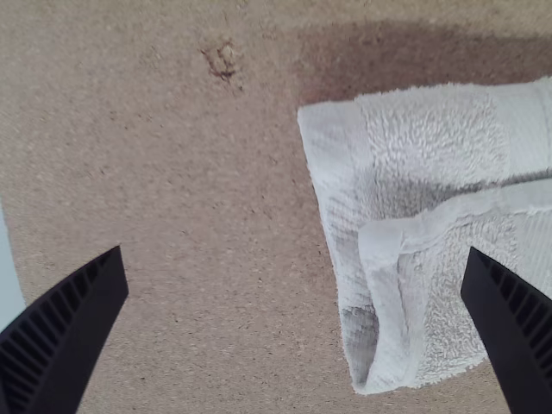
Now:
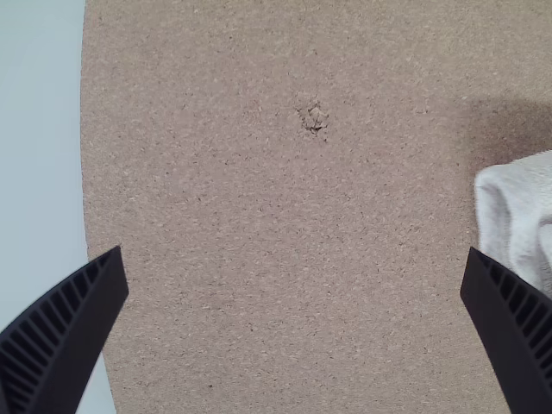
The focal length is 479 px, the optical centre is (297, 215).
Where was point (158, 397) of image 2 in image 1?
[96, 386]
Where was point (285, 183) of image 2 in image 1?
[194, 146]
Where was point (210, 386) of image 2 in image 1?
[143, 379]
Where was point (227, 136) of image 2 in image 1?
[124, 94]
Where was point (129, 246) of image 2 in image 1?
[43, 228]
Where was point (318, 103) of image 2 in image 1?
[230, 41]
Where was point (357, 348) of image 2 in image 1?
[302, 344]
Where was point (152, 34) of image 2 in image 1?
out of view
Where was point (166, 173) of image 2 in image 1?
[67, 145]
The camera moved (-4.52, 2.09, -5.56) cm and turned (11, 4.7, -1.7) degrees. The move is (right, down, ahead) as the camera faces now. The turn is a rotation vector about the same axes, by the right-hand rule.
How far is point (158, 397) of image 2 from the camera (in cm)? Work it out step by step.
Same point in image 1: (96, 386)
Lens distortion: too large to triangulate
Depth by eye ≈ 23.4 cm
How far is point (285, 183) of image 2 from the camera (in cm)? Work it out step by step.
Same point in image 1: (194, 146)
Lens distortion: small
Without the rotation = (194, 146) rotated by (-11, -4.7, 1.7) degrees = (154, 234)
Parallax in x = 154 - 285 = -131 px
Pixels from centre = 154 - 297 = -143 px
Depth = (focal length · move right - pixels from centre · move ahead) / parallax = (479 · (-4.52) - (-143) · (-5.56)) / (-131) = (-2165.08 - 795.08) / (-131) = -2960.16 / (-131) = 22.6 cm
